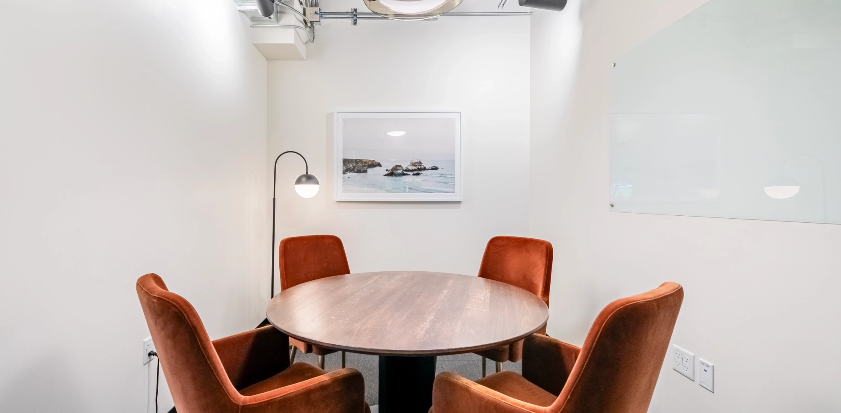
please estimate depth for point (402, 144)
(in m) Answer in JSON.
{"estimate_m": 3.13}
How do the black floor lamp located at (303, 191) and the framed photograph located at (398, 156) compare, which is closer to the camera? Answer in JSON.
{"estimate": "black floor lamp"}
From where this photo was taken, how far away is the rust velvet chair located at (516, 273)? (in m) Answer in JSON.
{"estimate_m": 2.27}
Distance of the wooden table top located at (407, 314) from the lens? (in m) Answer in JSON.
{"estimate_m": 1.55}
Point (106, 223) — depth? (in m) Answer in JSON.
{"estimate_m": 1.65}
How far is point (372, 83) from me, looking through this camera? (in m) Answer in JSON.
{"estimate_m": 3.14}
